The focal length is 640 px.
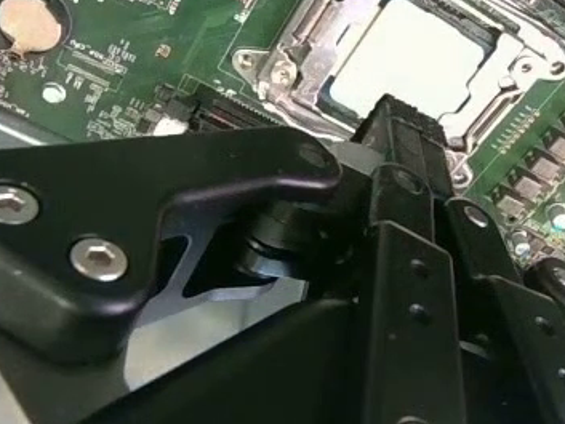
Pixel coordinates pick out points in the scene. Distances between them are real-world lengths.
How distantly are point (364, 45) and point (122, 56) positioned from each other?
3.32 inches

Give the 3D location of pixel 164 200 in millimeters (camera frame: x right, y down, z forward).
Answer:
(-16, -2, 89)

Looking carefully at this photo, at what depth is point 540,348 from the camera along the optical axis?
8.7 cm

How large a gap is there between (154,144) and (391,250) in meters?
0.039

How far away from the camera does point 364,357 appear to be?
76mm

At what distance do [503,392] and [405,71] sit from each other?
14.5 centimetres

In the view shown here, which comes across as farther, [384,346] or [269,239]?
[269,239]

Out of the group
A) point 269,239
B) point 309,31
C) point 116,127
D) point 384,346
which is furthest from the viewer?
point 116,127

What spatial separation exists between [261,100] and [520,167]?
4.11 inches

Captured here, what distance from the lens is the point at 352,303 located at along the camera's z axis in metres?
0.092

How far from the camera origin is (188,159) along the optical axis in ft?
0.324

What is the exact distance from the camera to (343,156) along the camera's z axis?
0.132 meters

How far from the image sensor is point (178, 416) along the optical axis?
0.220ft

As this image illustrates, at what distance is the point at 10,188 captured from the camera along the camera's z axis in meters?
0.080

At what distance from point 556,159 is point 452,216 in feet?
0.445

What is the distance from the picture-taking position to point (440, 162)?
0.145 meters

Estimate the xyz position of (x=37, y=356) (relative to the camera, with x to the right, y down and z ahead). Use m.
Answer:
(-0.027, 0.016, 0.075)

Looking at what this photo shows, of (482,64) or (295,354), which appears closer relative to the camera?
(295,354)

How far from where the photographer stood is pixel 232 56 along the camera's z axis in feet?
0.724

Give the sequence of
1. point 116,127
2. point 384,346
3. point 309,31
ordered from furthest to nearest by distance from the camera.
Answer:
point 116,127 > point 309,31 > point 384,346

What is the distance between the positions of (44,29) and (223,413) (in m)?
0.181

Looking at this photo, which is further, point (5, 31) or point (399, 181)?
point (5, 31)

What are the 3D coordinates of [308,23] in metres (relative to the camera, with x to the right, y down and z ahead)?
(0.008, -0.062, 0.205)
